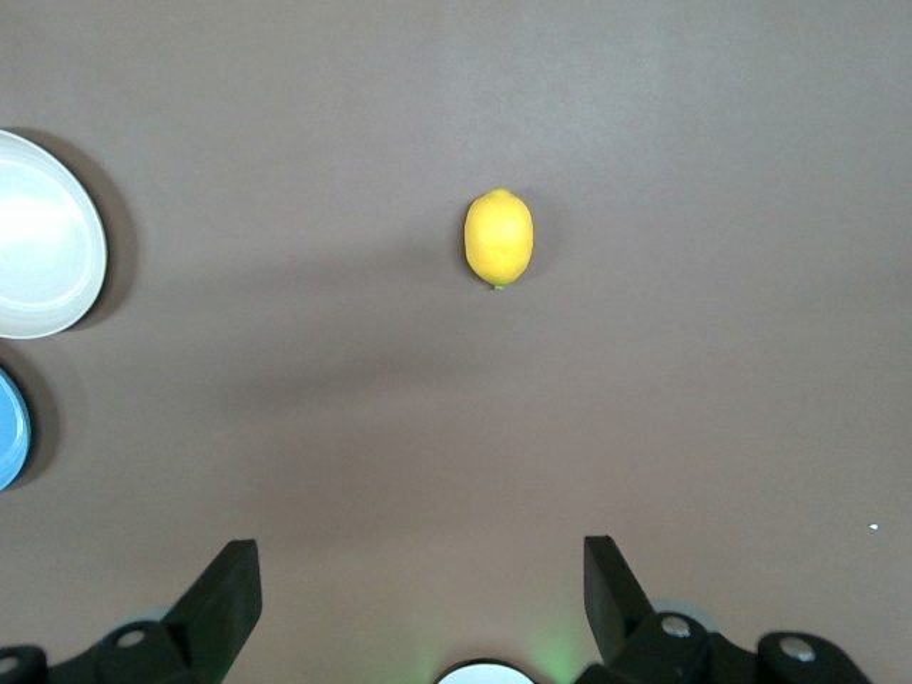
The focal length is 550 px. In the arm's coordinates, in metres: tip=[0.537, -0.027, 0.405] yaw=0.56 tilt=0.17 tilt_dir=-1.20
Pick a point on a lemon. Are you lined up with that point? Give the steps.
Lemon: at (499, 221)
Spot straight below the gripper: (456, 289)
Error right in the picture ≈ 0.040 m
Error up in the picture ≈ 0.070 m
Picture right, in the arm's axes = (cos(yaw), sin(yaw)) = (cos(0.56), sin(0.56)) = (0.847, 0.531)
Picture up, in the arm's axes = (-sin(yaw), cos(yaw)) = (-0.531, 0.847)
Move = error right * picture right + error up * picture up = 0.040 * (0.847, 0.531) + 0.070 * (-0.531, 0.847) = (-0.003, 0.081) m
Target = tip + move = (0.537, -0.027) + (-0.003, 0.081) = (0.534, 0.054) m
Distance to move = sqrt((-0.003)^2 + 0.081^2) = 0.081 m
Lined up (within 0.02 m)? 0.081 >= 0.02, so no
